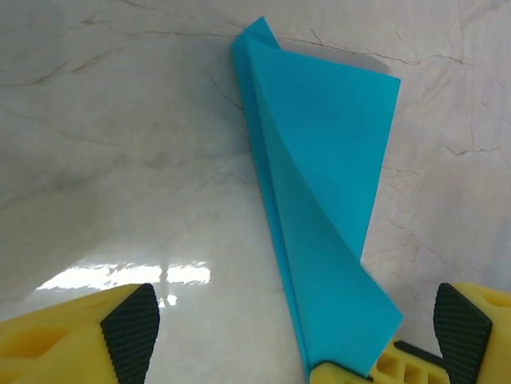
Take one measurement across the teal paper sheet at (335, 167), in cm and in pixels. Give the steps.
Physical span ≈ 12.3 cm
Edges: (313, 58), (375, 360)
Apparent span = √((375 − 313)² + (360 − 58)²) = 308 px
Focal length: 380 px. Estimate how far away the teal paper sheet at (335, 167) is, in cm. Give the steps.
Depth = focal length × physical span ÷ apparent span = 380 × 12.3 ÷ 308 = 15.2 cm
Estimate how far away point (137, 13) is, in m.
0.10
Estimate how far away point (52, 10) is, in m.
0.09
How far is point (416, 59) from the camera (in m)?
0.17
